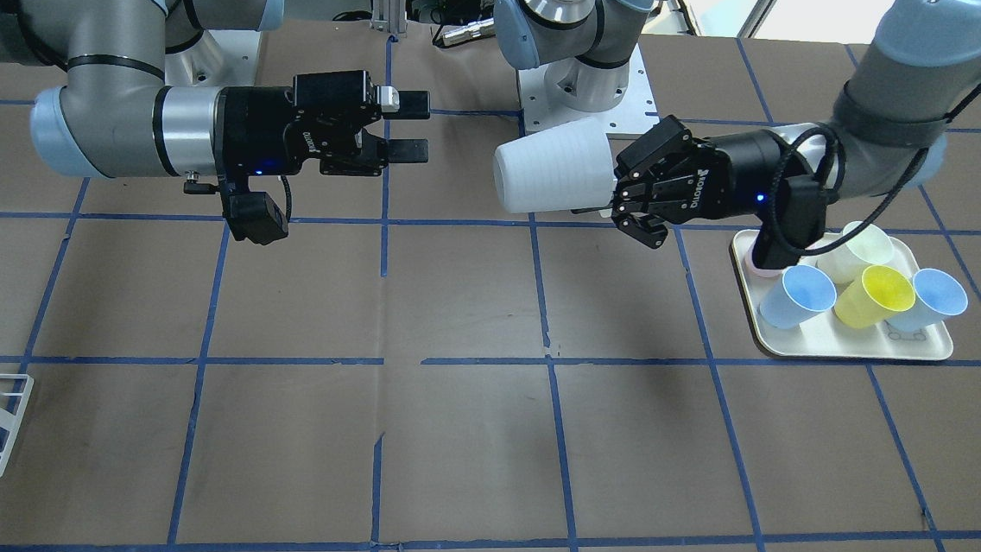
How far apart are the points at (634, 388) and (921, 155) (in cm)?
45.0
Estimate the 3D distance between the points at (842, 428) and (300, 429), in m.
0.744
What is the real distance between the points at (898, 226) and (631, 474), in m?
0.664
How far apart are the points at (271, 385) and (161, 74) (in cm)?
44.8
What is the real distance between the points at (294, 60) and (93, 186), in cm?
42.7
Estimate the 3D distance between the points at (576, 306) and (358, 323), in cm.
32.7
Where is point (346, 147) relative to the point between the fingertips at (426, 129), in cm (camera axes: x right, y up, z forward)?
-7.0, -1.5, 0.6
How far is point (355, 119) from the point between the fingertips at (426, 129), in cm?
7.4
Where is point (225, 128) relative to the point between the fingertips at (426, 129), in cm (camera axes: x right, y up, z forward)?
-16.1, -0.9, -3.9
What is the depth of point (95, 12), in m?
0.485
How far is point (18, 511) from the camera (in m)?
0.731
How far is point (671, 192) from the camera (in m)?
0.542
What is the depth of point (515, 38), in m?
0.913
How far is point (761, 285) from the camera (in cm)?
94.0
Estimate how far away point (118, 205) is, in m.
0.961
